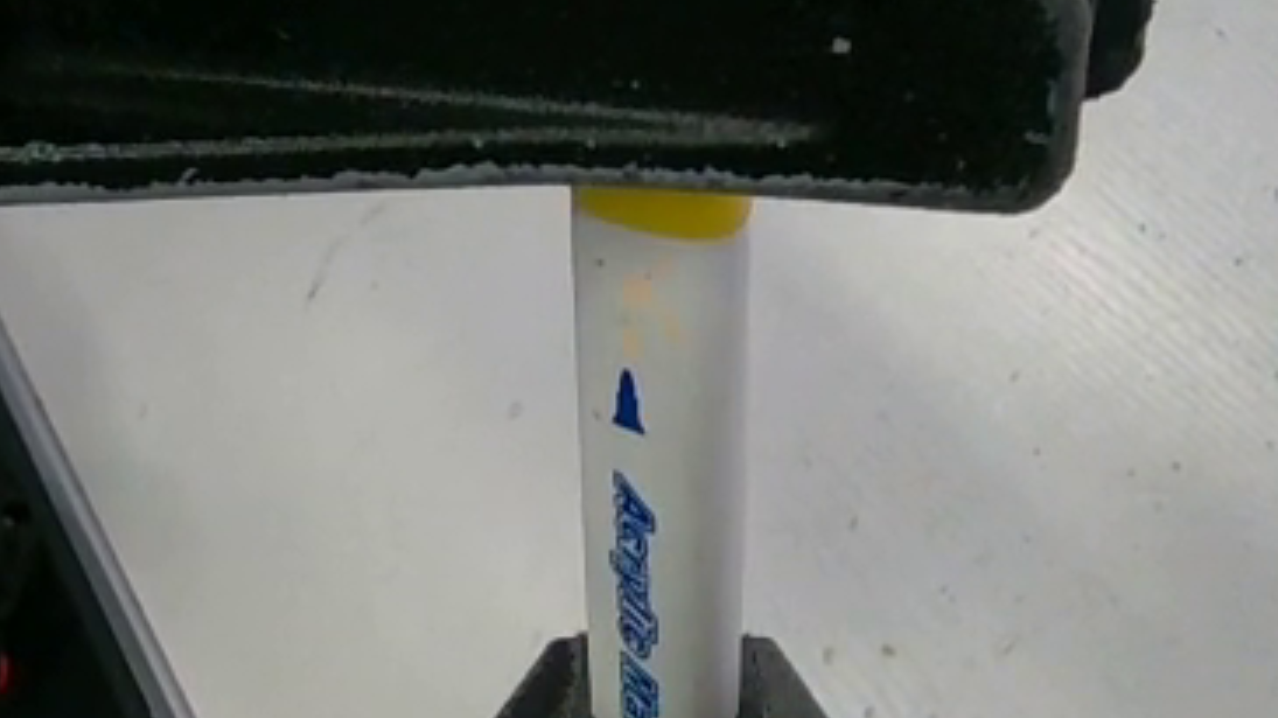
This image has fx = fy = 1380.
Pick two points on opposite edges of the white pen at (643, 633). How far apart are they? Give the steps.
True size ≈ 1.2 cm
Opposite edges: (588, 632), (738, 635)
Size in pixels = √((738 - 588)² + (635 - 632)²) = 150 px
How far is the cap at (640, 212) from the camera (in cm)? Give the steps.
True size ≈ 1.1 cm
Opposite edges: (574, 209), (746, 219)
Size in pixels = √((746 - 574)² + (219 - 209)²) = 172 px
Depth = focal length × true size / size in pixels = 1380 × 1.1 / 172 = 8.8 cm
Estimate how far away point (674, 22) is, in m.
0.07
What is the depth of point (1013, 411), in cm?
33.7
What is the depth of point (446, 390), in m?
0.42
